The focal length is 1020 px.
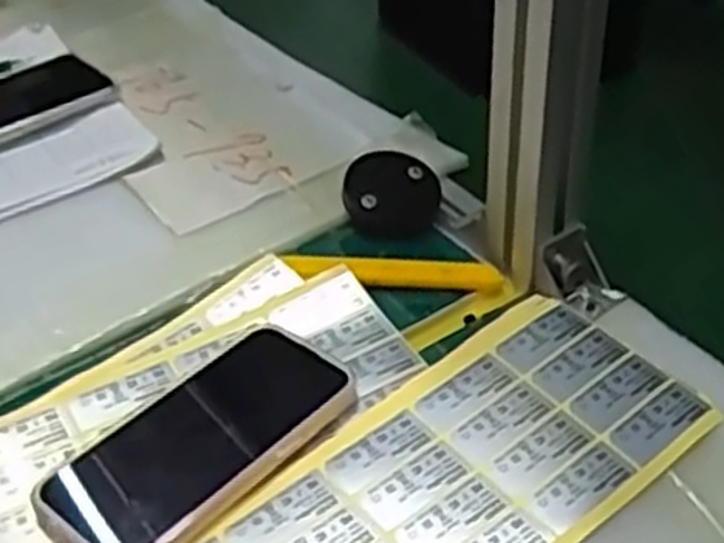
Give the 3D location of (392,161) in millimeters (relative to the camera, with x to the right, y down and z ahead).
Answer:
(20, -69, 647)

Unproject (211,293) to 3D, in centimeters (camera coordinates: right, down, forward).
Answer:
(-8.4, 1.2, 58.6)

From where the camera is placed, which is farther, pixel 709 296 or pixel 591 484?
pixel 709 296

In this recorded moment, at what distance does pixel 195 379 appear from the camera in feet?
1.732

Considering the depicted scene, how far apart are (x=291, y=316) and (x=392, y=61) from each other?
1.260 ft

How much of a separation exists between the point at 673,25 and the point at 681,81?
6.0 cm

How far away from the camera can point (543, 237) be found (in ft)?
1.849

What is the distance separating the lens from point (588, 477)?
468 millimetres

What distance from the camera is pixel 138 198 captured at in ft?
2.163

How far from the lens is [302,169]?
2.162ft

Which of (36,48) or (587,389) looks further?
(36,48)

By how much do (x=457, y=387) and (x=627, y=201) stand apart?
24.8cm

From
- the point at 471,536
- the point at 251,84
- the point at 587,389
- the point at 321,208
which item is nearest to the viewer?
the point at 471,536

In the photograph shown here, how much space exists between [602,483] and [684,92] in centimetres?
33.0

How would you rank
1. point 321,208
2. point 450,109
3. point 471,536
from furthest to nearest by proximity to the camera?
point 450,109
point 321,208
point 471,536

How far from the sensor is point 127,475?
50.3 centimetres

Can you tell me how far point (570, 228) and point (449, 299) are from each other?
0.079 metres

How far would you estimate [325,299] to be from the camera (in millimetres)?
573

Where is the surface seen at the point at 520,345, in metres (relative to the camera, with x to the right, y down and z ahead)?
(0.083, 0.039, 0.531)

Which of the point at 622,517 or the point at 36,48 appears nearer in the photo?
the point at 622,517

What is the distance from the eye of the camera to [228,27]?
83.9cm

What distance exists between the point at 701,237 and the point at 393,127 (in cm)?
21.7

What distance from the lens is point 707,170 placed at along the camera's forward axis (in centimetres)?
66.3
